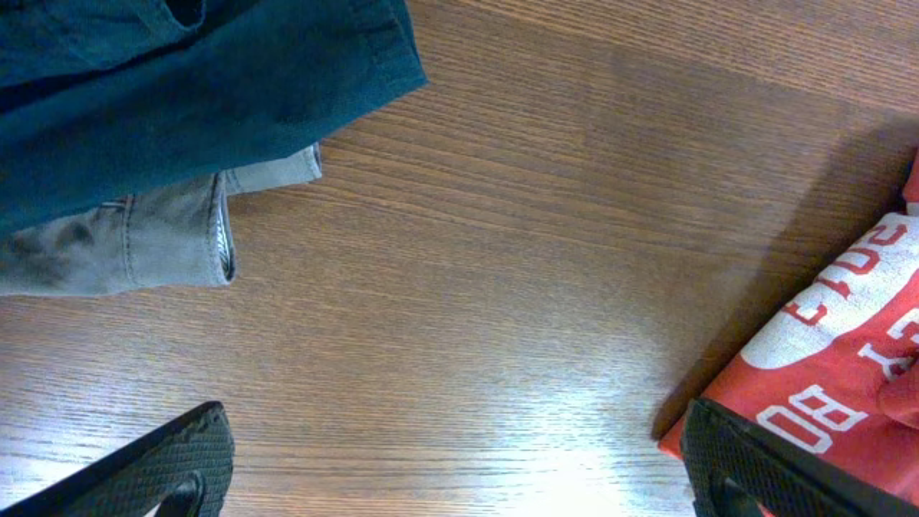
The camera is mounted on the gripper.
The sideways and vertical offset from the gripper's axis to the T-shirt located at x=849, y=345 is 9 inches right and 4 inches down.
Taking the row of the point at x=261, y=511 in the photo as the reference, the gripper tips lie above it.
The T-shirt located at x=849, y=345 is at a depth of 11 inches.
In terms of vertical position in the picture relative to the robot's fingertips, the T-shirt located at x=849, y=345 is further up.
